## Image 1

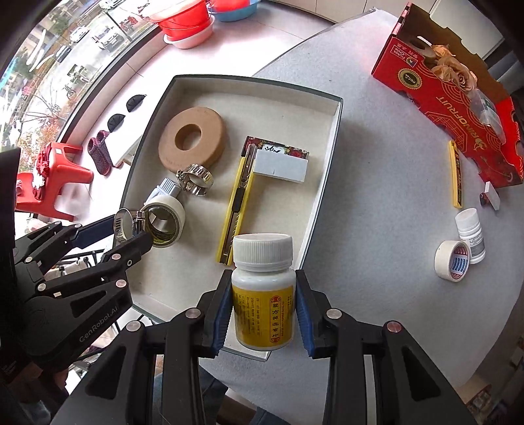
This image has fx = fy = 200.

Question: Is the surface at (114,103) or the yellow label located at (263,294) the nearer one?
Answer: yellow label located at (263,294)

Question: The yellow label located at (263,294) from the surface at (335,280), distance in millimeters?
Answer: 140

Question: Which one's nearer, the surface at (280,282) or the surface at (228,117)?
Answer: surface at (280,282)

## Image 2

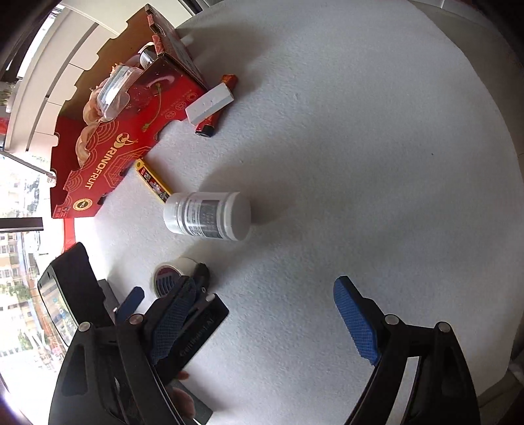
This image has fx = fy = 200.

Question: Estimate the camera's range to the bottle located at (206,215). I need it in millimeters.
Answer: 148

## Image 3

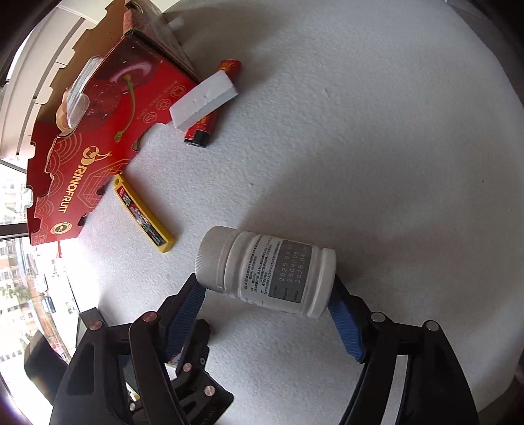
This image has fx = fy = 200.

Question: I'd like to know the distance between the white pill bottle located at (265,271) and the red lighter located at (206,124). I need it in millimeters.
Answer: 106

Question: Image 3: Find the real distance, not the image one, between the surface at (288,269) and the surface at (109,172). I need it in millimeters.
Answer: 186

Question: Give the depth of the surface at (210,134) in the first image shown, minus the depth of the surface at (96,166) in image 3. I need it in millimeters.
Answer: 65

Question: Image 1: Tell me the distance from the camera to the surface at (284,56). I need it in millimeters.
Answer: 211

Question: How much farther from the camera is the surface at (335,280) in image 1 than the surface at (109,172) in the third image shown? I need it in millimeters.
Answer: 54

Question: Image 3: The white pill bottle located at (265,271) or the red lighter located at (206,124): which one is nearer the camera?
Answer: white pill bottle

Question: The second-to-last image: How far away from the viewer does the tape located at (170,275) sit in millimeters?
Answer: 171

